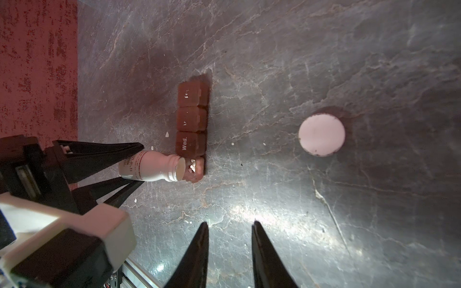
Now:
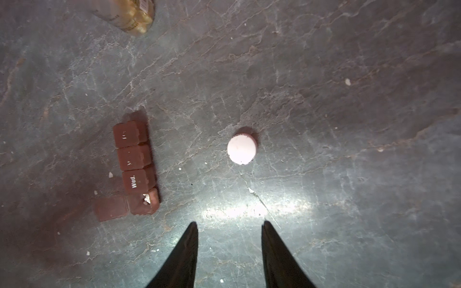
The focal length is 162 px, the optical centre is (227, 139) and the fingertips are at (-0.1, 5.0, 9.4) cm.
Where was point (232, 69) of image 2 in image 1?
[332, 25]
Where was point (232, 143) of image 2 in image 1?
[309, 125]
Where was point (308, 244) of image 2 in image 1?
out of view
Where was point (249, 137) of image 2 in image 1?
[338, 121]
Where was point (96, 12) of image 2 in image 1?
out of view
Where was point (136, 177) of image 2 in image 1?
[188, 139]
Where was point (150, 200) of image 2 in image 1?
[195, 168]
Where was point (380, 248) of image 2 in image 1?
out of view
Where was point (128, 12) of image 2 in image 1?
out of view
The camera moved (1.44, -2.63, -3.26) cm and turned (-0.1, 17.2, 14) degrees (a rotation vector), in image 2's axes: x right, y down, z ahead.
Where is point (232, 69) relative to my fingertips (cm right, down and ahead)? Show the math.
Same point in image 1: (332, 25)
Lens distortion: small
Corrected for the turn = (332, 25) rotated by (0.1, -17.2, -14) degrees = (247, 23)
Parallax in y = 23 - 69 = -46 px
Pixels from centre = 23 - 139 = -116 px
Depth = (focal length × move down - pixels from centre × move ahead) / parallax = (162 × (-2.63) - (-116) × (-3.26)) / (-46) = (-426.06 - 378.16) / (-46) = -804.22 / (-46) = 17.5 cm
Right of the camera ≈ 0.5 cm
Down from the camera ≈ -7.1 cm
From the fingertips = (right, down, depth) - fingertips = (0.5, -7.1, 17.5) - (-0.1, 5.0, 9.4) = (0.6, -12.1, 8.1) cm
Between the fingers? no
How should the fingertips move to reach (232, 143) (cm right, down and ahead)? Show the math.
Same point in image 1: (309, 125)
Lens distortion: small
Corrected for the turn = (309, 125) rotated by (0.1, -17.2, -14) degrees = (250, 114)
Parallax in y = 114 - 143 = -29 px
Pixels from centre = 114 - 139 = -25 px
Depth = (focal length × move down - pixels from centre × move ahead) / parallax = (162 × (-2.63) - (-25) × (-3.26)) / (-29) = (-426.06 - 81.5) / (-29) = -507.56 / (-29) = 17.5 cm
Right of the camera = (x - centre x) × depth / focal length = (232 - 227) × 17.5 / 162 = 0.5 cm
Down from the camera = (y - centre y) × depth / focal length = (143 - 139) × 17.5 / 162 = 0.4 cm
From the fingertips = (right, down, depth) - fingertips = (0.5, 0.4, 17.5) - (-0.1, 5.0, 9.4) = (0.6, -4.6, 8.1) cm
Between the fingers? no
